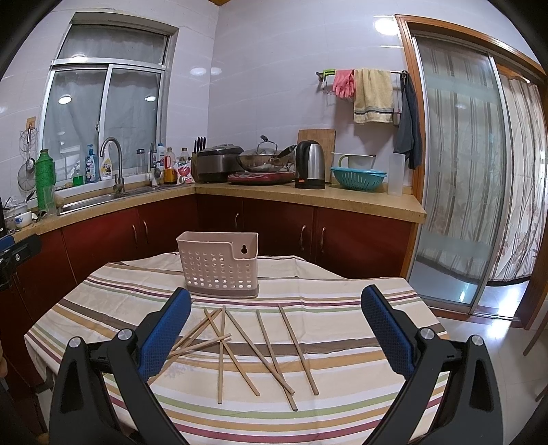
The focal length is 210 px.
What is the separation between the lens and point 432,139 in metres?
1.024

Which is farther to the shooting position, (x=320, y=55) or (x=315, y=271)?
(x=320, y=55)

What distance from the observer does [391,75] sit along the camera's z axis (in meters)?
0.838

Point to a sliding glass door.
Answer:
(459, 171)

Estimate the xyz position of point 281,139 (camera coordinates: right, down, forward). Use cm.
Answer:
(4.6, -65.4, 140.2)

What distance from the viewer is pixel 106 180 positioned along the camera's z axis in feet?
3.539

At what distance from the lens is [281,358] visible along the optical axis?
1.032ft

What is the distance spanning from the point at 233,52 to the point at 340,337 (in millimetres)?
2182

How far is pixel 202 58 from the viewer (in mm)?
1447

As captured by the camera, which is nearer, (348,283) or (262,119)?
(348,283)

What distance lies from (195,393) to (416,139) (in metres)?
1.281

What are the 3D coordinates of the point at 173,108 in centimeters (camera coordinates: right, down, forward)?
(-85.8, -103.5, 140.5)

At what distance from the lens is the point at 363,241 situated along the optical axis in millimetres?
721

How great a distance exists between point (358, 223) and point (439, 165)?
3.223 ft

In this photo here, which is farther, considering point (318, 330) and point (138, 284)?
point (138, 284)

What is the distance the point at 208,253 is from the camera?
1.453ft

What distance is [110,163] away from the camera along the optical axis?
110.5 centimetres

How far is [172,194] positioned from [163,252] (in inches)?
12.45
